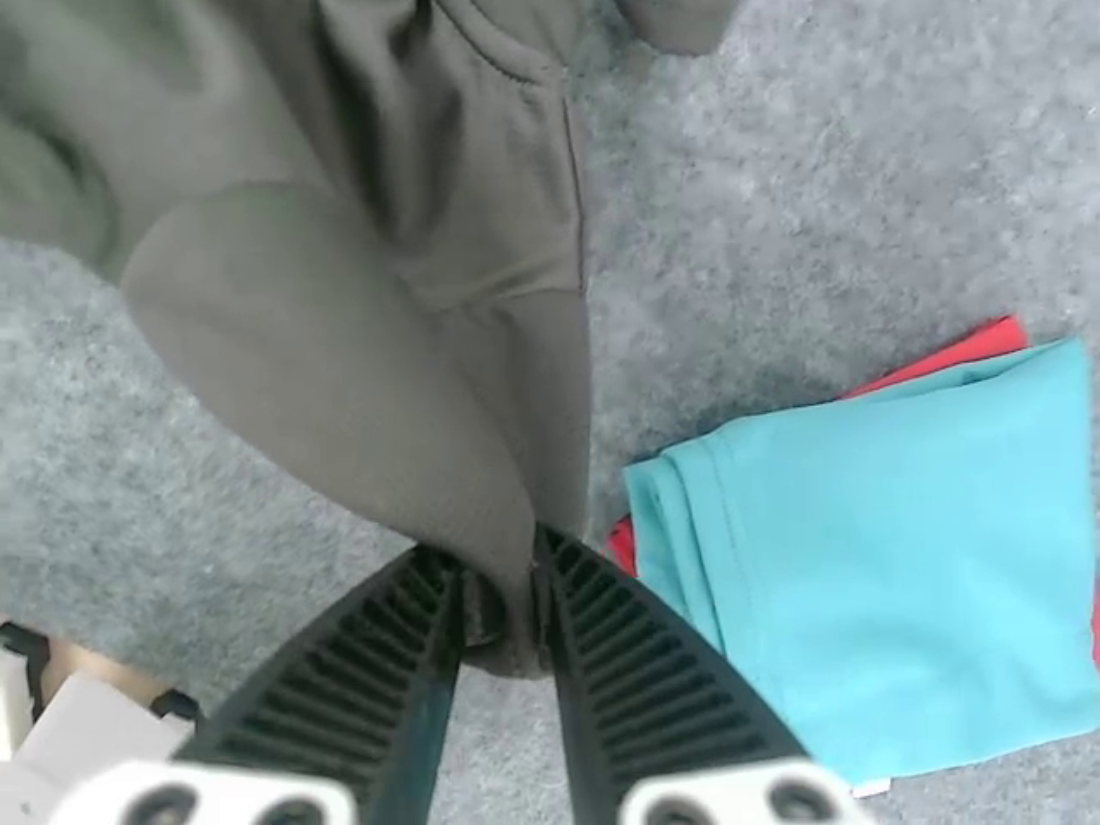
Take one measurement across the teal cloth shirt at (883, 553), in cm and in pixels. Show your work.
Actual size ≈ 13.6 cm
Edges: (847, 402), (936, 769)
Apparent size = sqrt((936 - 847)^2 + (769 - 402)^2) = 378 px
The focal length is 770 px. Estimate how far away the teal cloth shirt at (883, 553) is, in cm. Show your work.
Depth = focal length * actual size / apparent size = 770 * 13.6 / 378 = 27.7 cm
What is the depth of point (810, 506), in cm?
25.7
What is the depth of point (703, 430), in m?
0.277
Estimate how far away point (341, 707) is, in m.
0.088
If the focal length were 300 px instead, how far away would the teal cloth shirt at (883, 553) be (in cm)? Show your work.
Depth = focal length * actual size / apparent size = 300 * 13.6 / 378 = 10.8 cm
